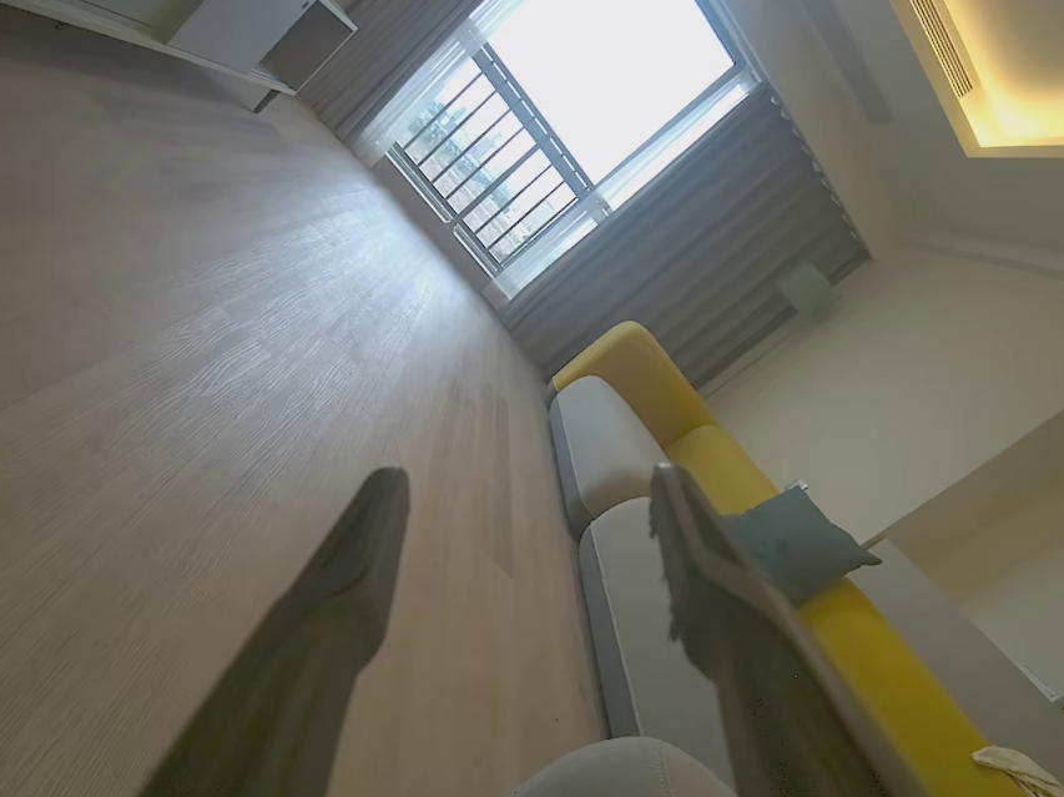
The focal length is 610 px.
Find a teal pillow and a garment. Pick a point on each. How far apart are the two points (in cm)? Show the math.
Teal pillow: pixel (802, 549), depth ≈ 197.2 cm
Garment: pixel (1045, 792), depth ≈ 130.5 cm
Offset in the image plane ≈ 49.5 cm
Depth offset = 197.2 - 130.5 = 66.7 cm
Straight-line distance = √(offset in the image plane² + depth offset²) = √(49.5² + 66.7²) = 83.1 cm
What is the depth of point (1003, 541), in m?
2.264
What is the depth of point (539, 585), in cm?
162.4
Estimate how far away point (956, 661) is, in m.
1.769
